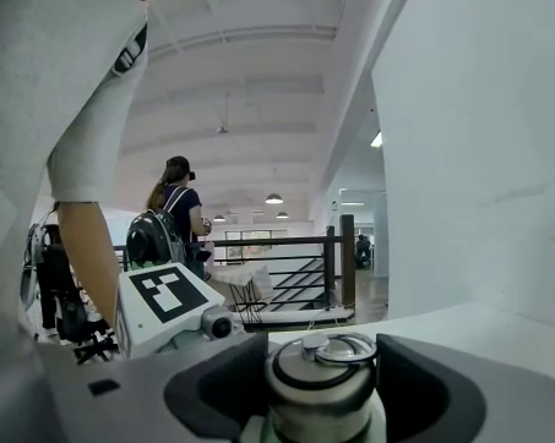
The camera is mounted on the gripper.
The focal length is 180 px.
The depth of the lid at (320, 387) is 6 centimeters.
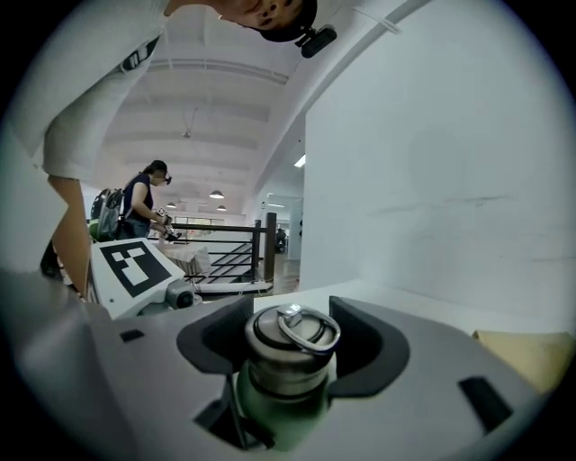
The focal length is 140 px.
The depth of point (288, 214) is 512 centimeters.
